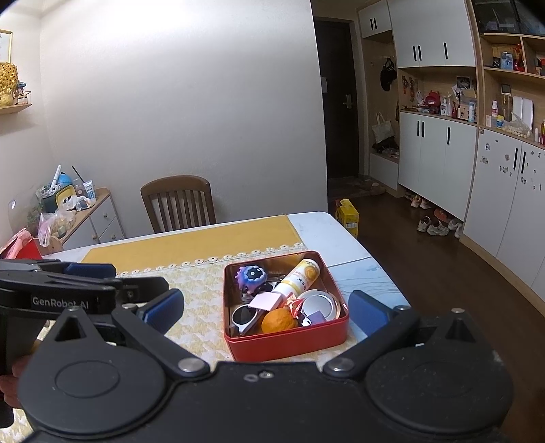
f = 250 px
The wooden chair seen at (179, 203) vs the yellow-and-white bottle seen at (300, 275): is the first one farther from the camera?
yes

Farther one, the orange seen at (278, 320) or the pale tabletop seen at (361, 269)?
the pale tabletop

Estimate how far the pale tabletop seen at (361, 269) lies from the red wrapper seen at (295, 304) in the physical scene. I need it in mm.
215mm

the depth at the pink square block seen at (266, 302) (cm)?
39.2cm

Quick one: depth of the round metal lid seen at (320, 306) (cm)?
37.2cm

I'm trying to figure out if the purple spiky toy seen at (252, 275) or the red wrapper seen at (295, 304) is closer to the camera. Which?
the red wrapper

